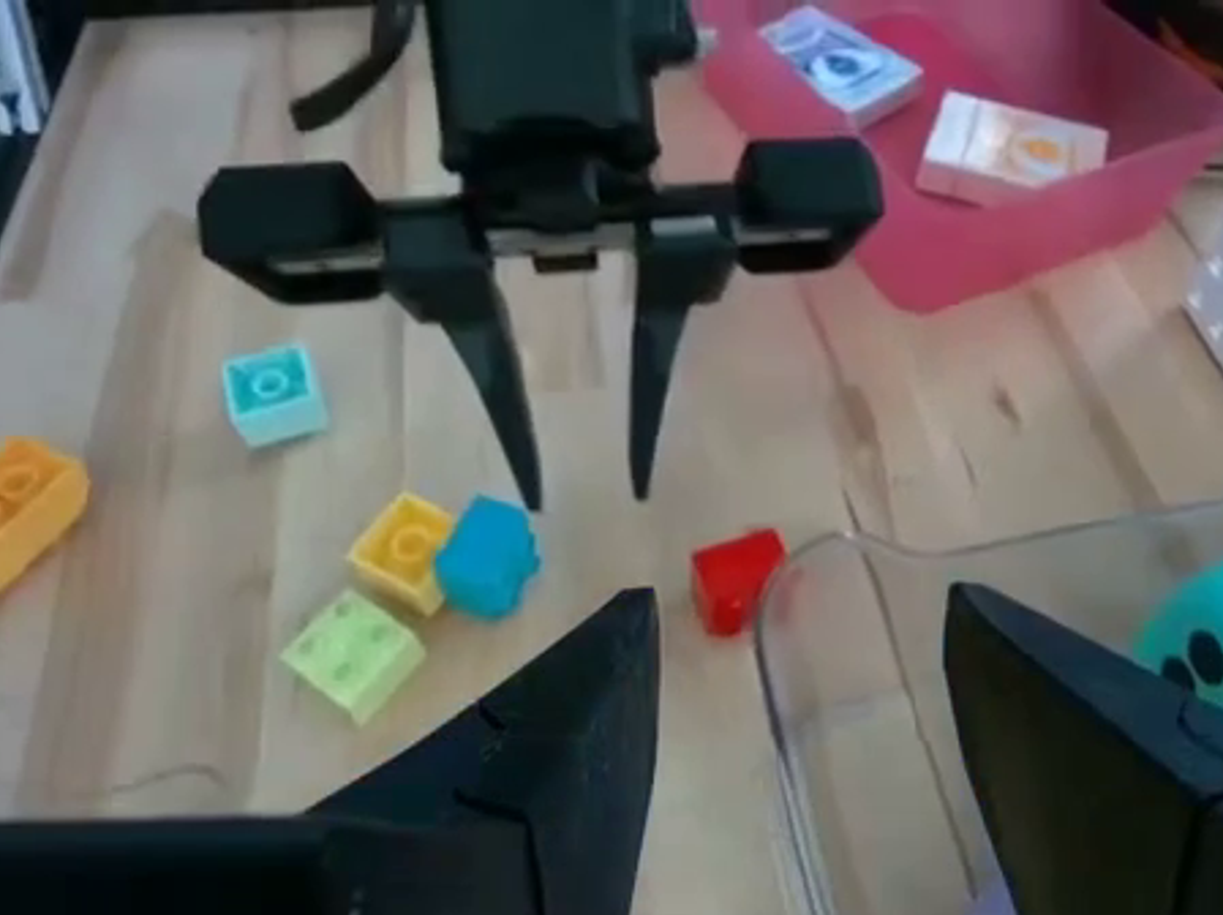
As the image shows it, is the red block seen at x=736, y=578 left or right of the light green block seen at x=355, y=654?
right

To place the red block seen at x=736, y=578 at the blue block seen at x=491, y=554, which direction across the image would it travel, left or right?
left

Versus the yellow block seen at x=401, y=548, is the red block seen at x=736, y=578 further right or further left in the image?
right

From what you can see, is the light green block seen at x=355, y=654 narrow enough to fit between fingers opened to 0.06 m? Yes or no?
yes

